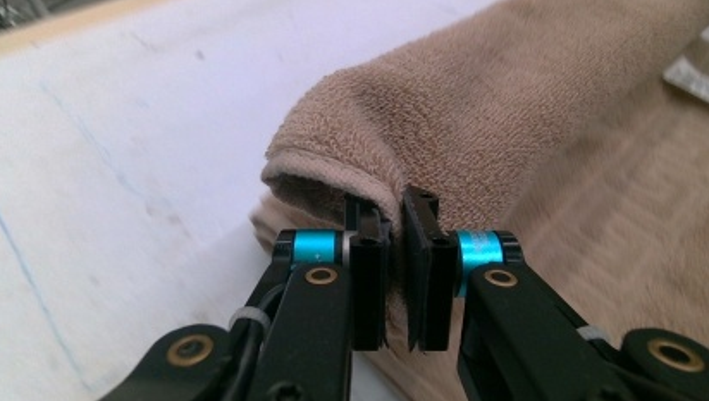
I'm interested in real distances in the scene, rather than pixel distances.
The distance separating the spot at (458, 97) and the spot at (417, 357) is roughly 10cm.
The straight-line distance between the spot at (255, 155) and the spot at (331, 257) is 14cm.
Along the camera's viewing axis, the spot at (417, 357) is 14cm out.
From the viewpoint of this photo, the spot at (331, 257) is 9cm away.
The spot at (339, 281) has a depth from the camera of 7cm.
